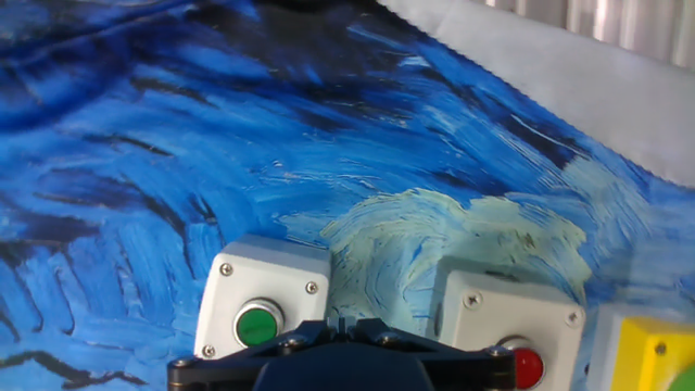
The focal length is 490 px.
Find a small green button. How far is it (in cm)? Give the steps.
Position in the image: (256, 326)
Opposite edges: (237, 334), (274, 319)
Apparent size = √((274 - 237)² + (334 - 319)²) = 40 px
Real size ≈ 2.3 cm
Depth = focal length · real size / apparent size = 490 · 2.3 / 40 = 28.2 cm
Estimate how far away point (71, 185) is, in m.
0.364
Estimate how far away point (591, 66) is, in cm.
34.4
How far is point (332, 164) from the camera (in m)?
0.361
